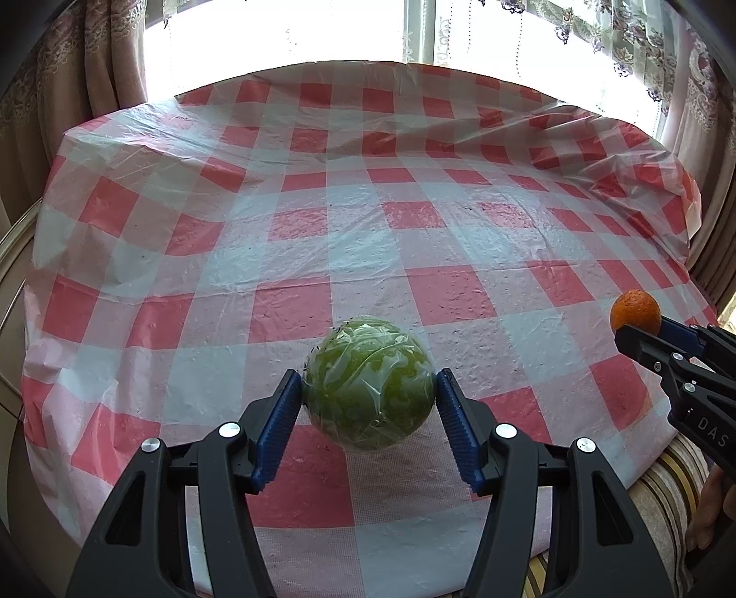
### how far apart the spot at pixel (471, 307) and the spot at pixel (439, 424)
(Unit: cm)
8.9

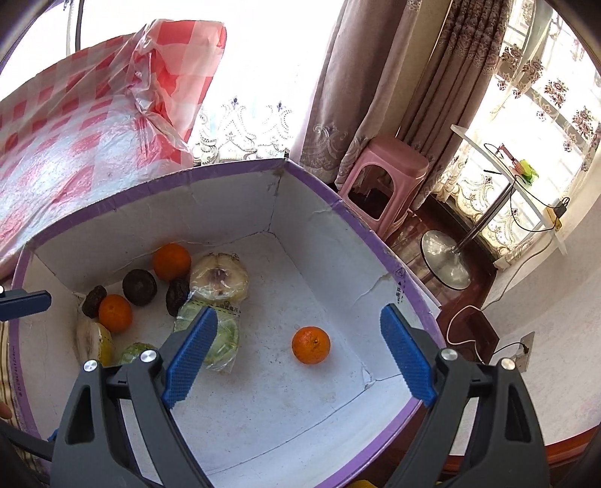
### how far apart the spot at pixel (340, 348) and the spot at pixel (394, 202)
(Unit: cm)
85.0

